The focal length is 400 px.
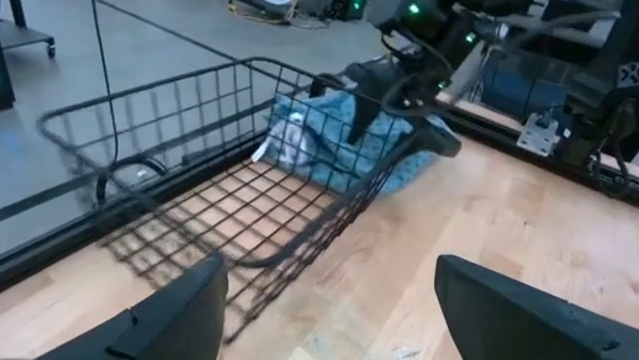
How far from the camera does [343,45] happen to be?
4.05 meters

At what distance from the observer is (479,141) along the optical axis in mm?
726

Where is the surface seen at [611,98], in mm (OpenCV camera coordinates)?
(413, -116, 594)

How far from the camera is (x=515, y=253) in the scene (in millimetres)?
480

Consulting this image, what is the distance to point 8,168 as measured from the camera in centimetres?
170.2

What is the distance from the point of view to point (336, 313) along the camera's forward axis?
35.7 centimetres

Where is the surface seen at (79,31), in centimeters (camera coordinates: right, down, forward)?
(-195.0, -120.9, 317.5)

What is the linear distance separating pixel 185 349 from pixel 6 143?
7.634ft

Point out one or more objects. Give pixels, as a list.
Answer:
- wire basket (207, 173)

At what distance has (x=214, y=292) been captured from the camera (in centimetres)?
9.0

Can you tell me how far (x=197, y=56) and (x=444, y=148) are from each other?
120.50 inches

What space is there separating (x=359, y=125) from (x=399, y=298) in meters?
0.21

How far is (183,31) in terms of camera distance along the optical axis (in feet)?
11.54

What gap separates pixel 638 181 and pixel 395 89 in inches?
19.02

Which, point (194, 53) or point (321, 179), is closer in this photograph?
point (321, 179)

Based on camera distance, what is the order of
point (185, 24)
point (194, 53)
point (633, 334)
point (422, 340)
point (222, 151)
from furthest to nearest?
point (185, 24)
point (194, 53)
point (222, 151)
point (422, 340)
point (633, 334)

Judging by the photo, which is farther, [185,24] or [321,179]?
[185,24]

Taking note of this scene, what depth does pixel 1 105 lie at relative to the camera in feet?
6.99
